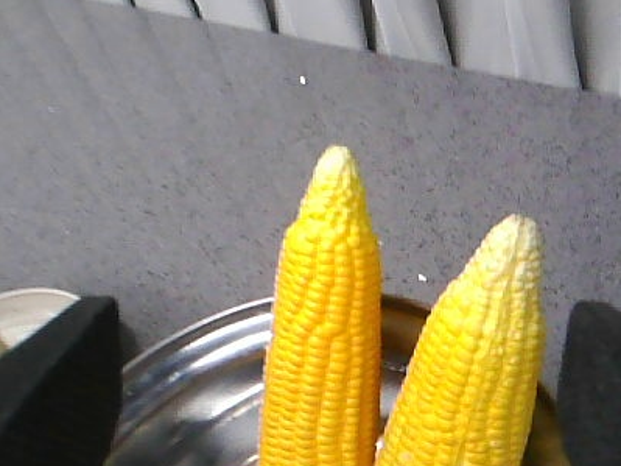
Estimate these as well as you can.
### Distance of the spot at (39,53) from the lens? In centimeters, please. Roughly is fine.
93 cm

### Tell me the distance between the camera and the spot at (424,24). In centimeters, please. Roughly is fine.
66 cm

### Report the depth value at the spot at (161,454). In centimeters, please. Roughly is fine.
36 cm

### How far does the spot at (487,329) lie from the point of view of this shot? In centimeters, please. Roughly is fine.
26 cm

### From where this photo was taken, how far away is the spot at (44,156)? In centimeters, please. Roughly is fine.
77 cm

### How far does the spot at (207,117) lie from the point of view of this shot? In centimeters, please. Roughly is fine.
73 cm

